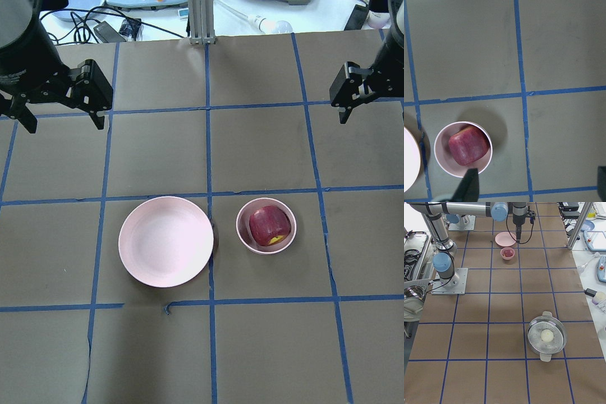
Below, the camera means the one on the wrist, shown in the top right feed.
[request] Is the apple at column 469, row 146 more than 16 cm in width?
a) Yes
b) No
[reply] b
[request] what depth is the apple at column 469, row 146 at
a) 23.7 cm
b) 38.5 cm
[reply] b
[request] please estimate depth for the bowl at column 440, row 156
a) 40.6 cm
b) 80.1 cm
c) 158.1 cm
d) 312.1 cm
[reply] a
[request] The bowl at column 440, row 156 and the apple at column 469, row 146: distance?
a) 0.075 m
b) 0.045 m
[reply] a
